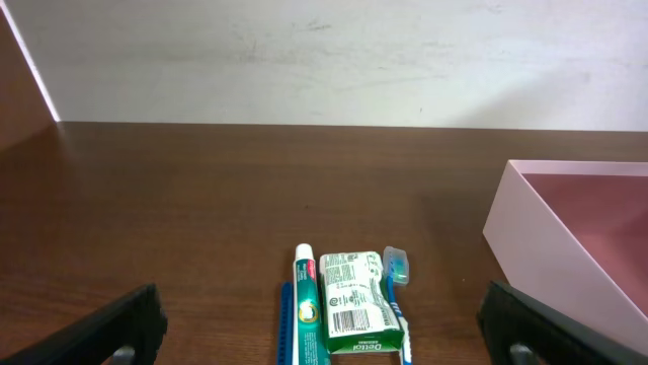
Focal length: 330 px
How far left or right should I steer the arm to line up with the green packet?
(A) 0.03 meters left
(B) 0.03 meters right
B
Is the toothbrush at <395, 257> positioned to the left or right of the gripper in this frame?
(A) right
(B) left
A
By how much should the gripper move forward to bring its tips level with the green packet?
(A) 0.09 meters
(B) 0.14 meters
A
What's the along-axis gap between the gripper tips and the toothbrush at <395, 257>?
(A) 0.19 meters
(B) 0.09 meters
A
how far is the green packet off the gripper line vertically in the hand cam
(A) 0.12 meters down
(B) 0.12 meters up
A
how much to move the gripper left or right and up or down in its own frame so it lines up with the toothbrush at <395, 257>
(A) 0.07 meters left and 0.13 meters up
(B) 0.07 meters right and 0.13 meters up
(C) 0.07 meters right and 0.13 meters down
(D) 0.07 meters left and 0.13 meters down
C
